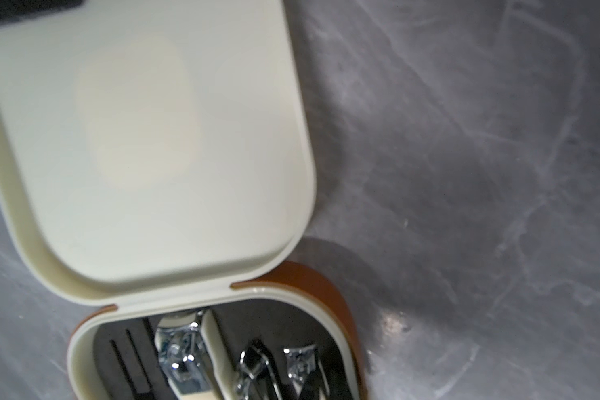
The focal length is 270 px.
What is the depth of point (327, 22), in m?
0.08
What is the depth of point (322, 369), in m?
0.10
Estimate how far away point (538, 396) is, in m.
0.10
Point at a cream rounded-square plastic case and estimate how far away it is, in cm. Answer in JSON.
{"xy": [134, 105], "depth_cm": 8.5}
